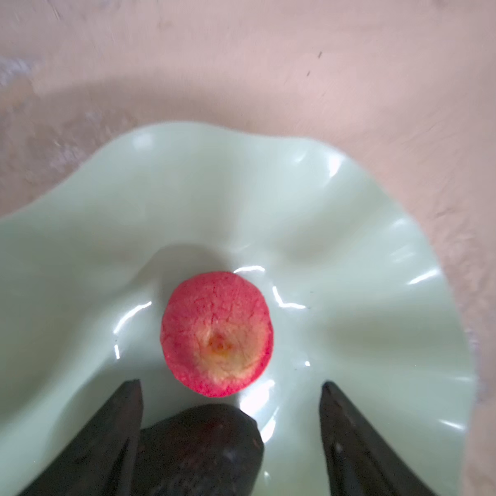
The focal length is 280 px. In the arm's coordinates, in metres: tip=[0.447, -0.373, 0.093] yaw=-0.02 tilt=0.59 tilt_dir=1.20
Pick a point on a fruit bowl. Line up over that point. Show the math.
Fruit bowl: at (190, 199)
Going straight down, the gripper lands at: (215, 377)
Error right in the picture ≈ -0.011 m
Error up in the picture ≈ 0.070 m
Picture right, in the arm's axes = (cos(yaw), sin(yaw)) = (cos(-0.02), sin(-0.02)) = (1.000, -0.020)
Picture up, in the arm's axes = (-sin(yaw), cos(yaw)) = (0.020, 1.000)
Move = error right · picture right + error up · picture up = -0.011 · (1.000, -0.020) + 0.070 · (0.020, 1.000) = (-0.010, 0.070) m
Target = tip + move = (0.447, -0.373) + (-0.010, 0.070) = (0.437, -0.303) m
Length of the move = √((-0.010)² + 0.070²) = 0.071 m
Lined up to begin with (within 0.02 m)? 0.071 ≥ 0.02, so no
